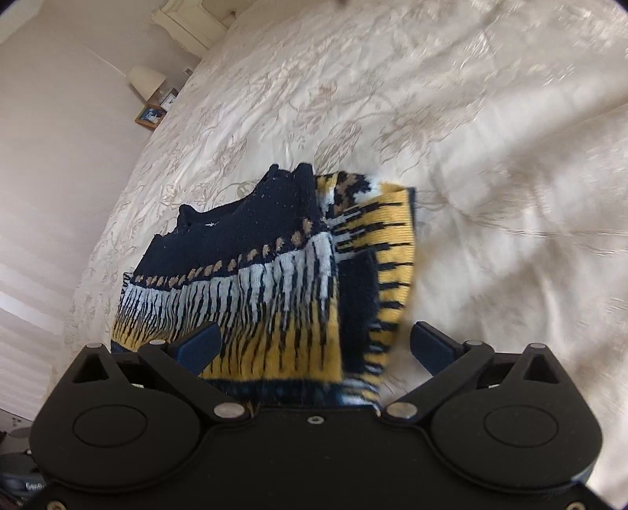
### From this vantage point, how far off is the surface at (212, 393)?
Roughly 6.2 cm

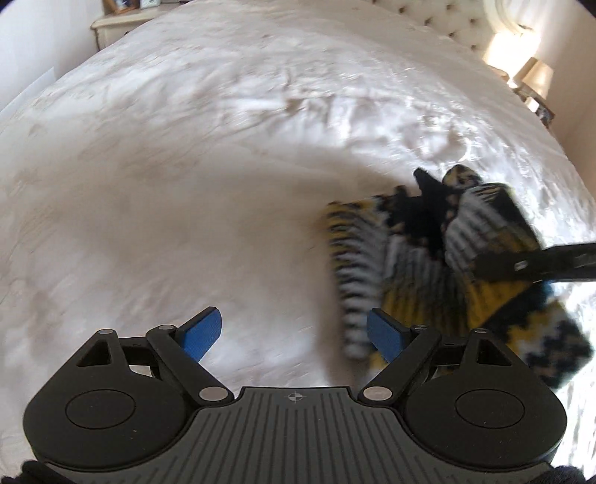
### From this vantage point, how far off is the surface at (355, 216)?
Roughly 24.4 cm

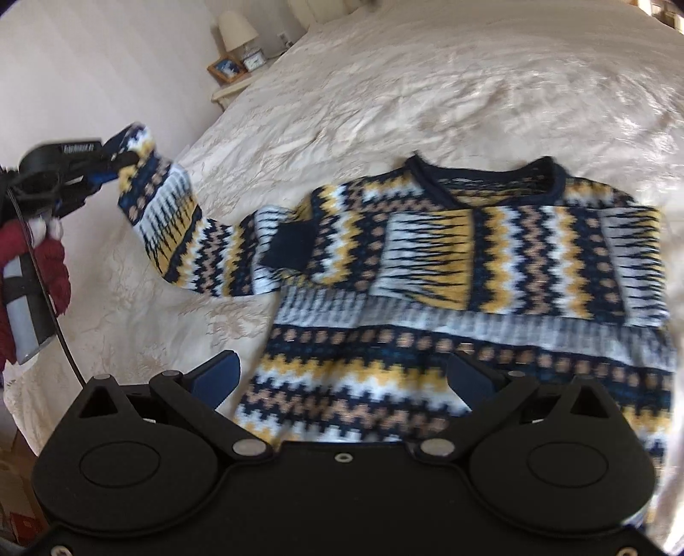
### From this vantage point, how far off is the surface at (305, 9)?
Roughly 120.4 cm

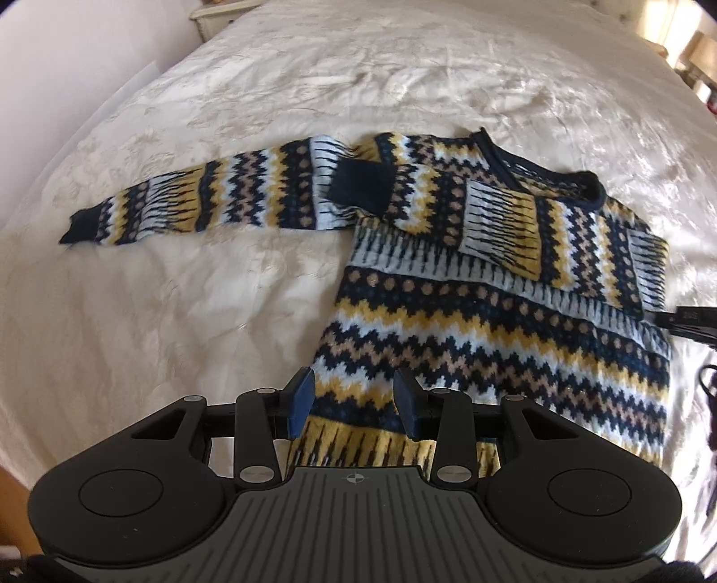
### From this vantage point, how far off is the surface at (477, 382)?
Roughly 25.8 cm

